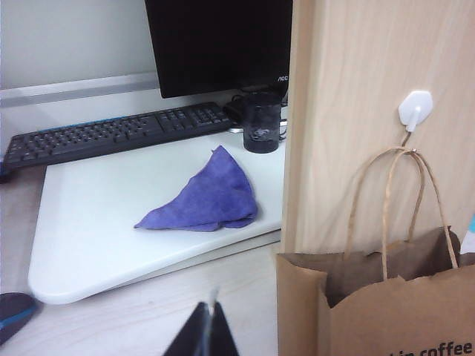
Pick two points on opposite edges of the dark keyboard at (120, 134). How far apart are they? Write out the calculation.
Physical size: about 44.1 cm
Endpoints: (6, 153), (227, 117)
Apparent size = sqrt((227 - 6)^2 + (153 - 117)^2) = 224 px
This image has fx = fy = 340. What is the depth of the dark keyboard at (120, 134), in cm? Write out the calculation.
Depth = focal length * physical size / apparent size = 340 * 44.1 / 224 = 66.9 cm
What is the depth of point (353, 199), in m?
0.32
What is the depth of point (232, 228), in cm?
48.8
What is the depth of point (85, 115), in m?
0.76
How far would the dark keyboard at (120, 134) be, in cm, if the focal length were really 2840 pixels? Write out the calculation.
Depth = focal length * physical size / apparent size = 2840 * 44.1 / 224 = 559.1 cm
